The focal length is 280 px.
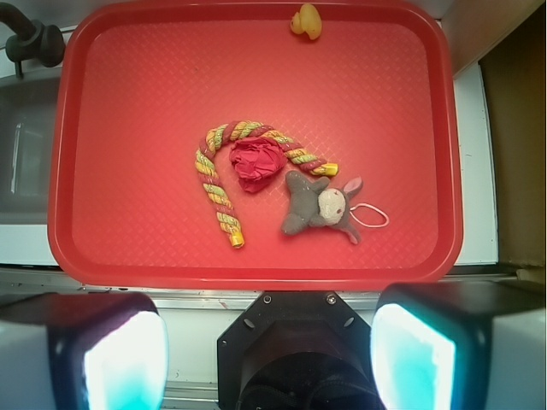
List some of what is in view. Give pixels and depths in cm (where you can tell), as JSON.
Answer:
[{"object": "grey plush mouse", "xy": [317, 205], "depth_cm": 26.3}, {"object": "red-yellow-green rope toy", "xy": [214, 192]}, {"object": "yellow duck", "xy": [307, 21], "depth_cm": 28.6}, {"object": "red paper", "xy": [257, 164], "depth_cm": 25.9}, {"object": "orange-red tray", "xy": [129, 102], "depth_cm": 29.8}]

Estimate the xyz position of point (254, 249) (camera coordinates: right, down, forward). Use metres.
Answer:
(-0.006, 0.041, 0.286)

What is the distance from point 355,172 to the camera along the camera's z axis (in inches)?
11.49

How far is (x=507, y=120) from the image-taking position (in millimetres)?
273

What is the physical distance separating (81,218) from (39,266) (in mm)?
76

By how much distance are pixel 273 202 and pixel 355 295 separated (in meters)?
0.126

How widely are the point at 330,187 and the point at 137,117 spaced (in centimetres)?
21.8

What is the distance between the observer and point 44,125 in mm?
301

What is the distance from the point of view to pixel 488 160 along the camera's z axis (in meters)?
0.294

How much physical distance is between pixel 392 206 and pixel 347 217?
0.179 feet

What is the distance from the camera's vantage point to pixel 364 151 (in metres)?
0.293

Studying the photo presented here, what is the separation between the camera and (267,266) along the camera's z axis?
285 mm

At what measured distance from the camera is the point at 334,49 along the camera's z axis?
0.298 m

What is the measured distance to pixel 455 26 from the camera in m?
0.282

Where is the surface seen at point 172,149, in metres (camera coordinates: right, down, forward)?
(-0.092, -0.063, 0.295)
